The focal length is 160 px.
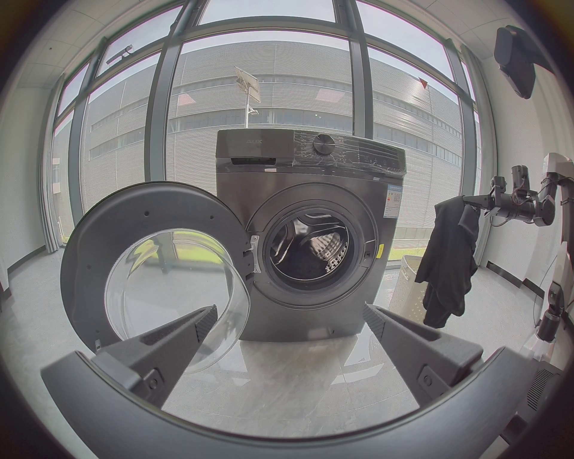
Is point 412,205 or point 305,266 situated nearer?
point 305,266

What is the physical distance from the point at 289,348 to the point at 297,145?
795 mm

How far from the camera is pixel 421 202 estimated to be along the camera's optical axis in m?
1.15

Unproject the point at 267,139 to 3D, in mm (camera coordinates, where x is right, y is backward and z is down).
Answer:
(-50, -379, -241)

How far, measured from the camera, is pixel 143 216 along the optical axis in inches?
7.65

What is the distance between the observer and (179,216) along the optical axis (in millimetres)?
248

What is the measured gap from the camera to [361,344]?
59.2 cm

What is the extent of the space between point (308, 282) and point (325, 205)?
314 millimetres

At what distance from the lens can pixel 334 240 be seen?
0.52 meters

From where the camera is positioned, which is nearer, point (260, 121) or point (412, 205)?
point (260, 121)

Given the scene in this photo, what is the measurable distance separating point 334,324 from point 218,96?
157.2 centimetres

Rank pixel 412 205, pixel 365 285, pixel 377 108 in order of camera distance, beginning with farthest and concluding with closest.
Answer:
pixel 412 205 → pixel 377 108 → pixel 365 285

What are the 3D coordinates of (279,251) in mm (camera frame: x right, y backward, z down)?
(-22, -511, 73)

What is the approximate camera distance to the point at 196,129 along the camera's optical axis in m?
0.91

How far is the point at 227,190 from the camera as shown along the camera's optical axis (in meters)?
0.41

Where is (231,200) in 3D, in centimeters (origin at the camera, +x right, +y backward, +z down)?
(-15.6, -42.3, -8.2)

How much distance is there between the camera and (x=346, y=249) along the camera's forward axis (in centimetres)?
53.6

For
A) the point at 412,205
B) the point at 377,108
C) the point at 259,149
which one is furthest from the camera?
the point at 412,205

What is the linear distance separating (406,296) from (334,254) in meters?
0.49

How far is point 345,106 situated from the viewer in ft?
2.94

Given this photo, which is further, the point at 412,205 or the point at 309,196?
the point at 412,205

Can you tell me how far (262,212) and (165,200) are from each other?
0.26 metres

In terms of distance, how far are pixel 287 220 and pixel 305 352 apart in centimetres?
59.5
